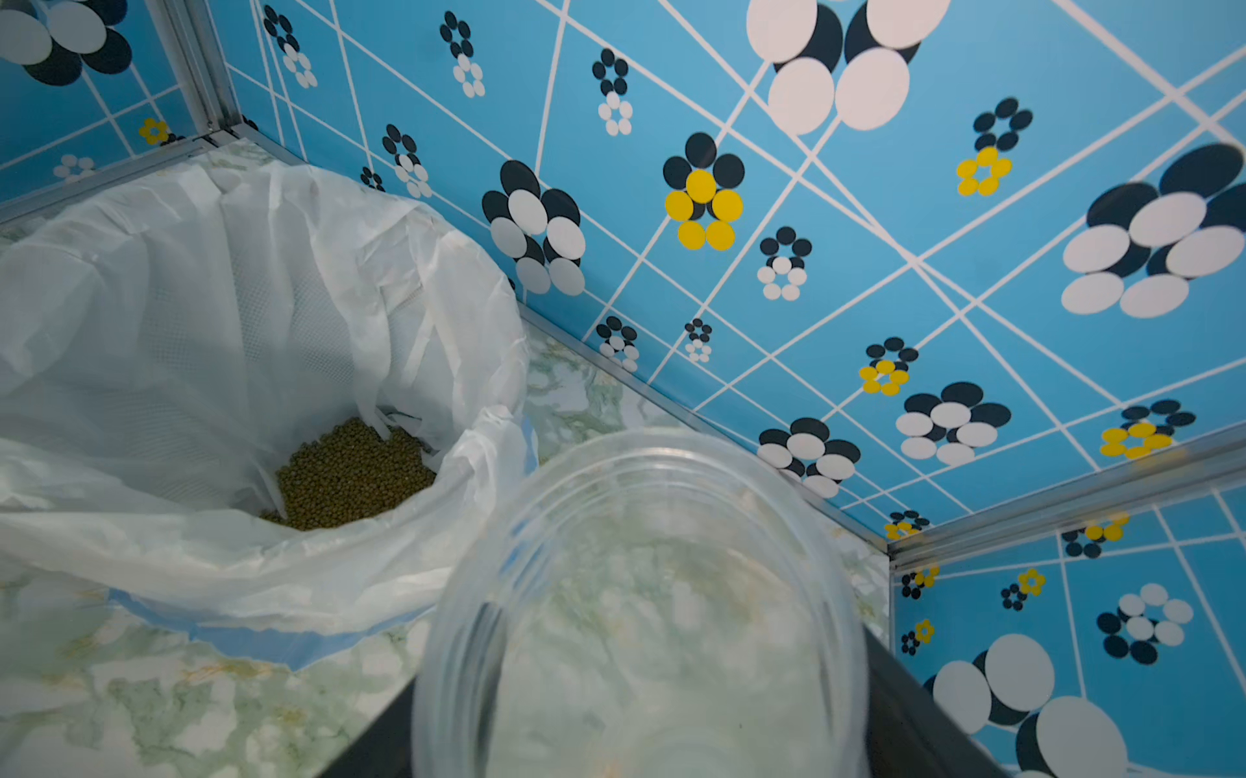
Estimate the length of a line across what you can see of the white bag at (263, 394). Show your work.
Real size ≈ 25.6 cm
Opposite edges: (263, 168), (263, 628)
Apparent size = 628 − 168 = 460 px
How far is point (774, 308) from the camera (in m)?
0.529
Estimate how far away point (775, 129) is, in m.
0.403
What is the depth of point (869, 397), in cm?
56.9
